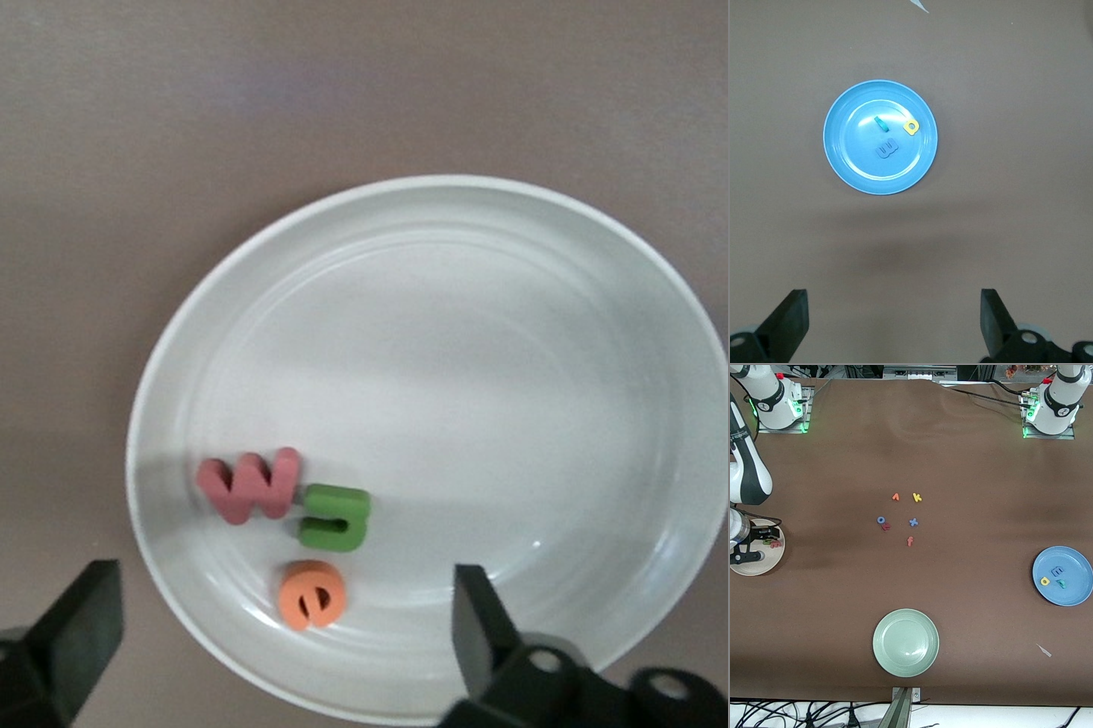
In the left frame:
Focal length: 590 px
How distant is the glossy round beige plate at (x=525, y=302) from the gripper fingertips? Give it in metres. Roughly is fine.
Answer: approx. 0.11 m
